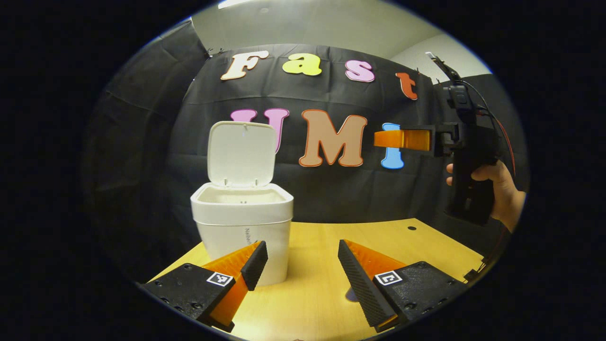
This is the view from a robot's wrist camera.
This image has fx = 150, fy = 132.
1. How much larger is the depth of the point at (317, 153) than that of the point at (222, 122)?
13.8 inches
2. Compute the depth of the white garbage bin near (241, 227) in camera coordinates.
8.7 inches
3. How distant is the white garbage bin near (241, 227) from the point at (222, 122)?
11.8 inches
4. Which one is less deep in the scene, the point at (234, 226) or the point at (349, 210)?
the point at (234, 226)
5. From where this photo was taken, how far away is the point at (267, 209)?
9.3 inches
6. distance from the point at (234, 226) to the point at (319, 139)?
22.2 inches
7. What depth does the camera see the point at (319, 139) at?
26.3 inches
